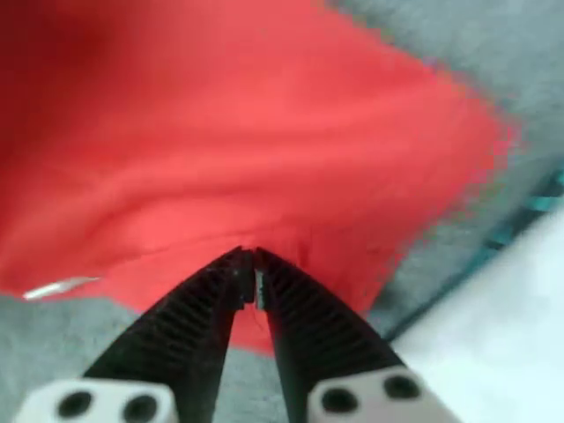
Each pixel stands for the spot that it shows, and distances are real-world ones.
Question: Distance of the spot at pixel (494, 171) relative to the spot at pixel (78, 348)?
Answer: 20.3 centimeters.

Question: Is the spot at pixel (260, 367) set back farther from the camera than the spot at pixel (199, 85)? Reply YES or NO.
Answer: YES.

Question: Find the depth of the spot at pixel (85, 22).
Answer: 13.6 centimeters.

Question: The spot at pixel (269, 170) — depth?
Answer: 15.0 centimeters.

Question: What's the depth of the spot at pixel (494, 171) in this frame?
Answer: 15.6 centimeters.

